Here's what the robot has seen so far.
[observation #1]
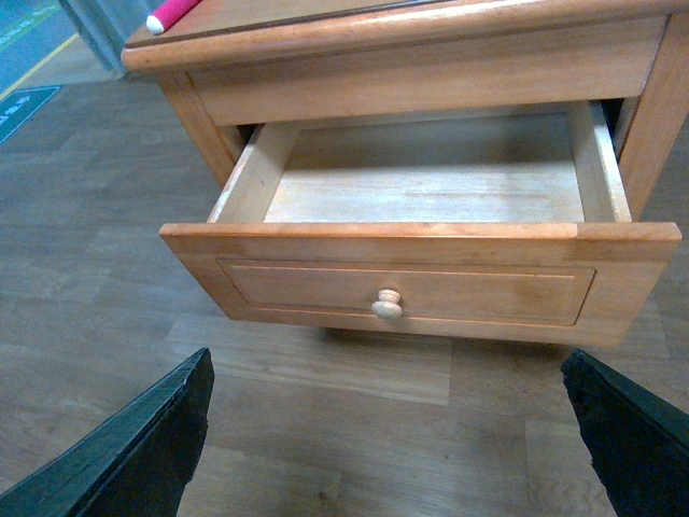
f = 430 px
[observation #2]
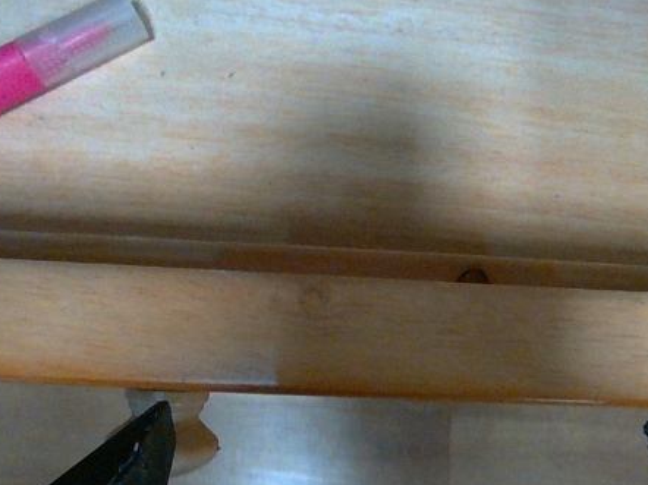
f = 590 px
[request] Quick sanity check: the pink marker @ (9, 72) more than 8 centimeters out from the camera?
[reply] Yes.
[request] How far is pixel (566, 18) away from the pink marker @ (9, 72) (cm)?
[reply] 18.6
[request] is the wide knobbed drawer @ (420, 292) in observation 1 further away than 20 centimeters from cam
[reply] Yes.
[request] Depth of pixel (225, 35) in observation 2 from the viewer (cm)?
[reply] 20.2
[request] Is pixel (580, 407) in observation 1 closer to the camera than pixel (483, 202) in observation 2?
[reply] Yes.
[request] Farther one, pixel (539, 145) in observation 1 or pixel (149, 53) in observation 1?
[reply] pixel (539, 145) in observation 1
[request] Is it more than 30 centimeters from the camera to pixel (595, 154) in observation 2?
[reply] No.
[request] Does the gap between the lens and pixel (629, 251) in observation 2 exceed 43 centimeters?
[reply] No.
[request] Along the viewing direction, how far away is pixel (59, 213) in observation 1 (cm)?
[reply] 116.8
